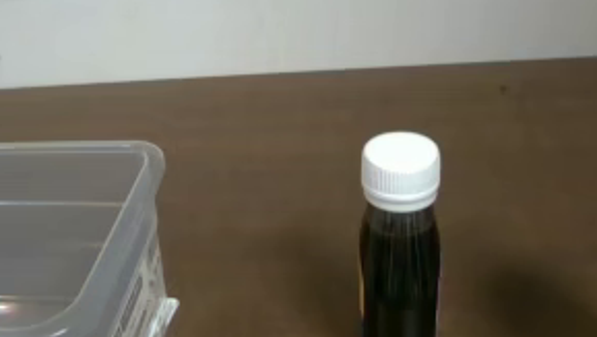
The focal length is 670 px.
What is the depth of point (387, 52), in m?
0.607
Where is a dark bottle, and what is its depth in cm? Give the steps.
Location: (403, 162)
Opposite edges: (360, 260), (438, 260)
Size in pixels = 438 - 360 = 78 px
Real size ≈ 3.1 cm
Distance from the camera = focal length * real size / size in pixels = 670 * 3.1 / 78 = 26.6 cm
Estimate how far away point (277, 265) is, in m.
0.386
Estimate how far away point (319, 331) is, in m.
0.336
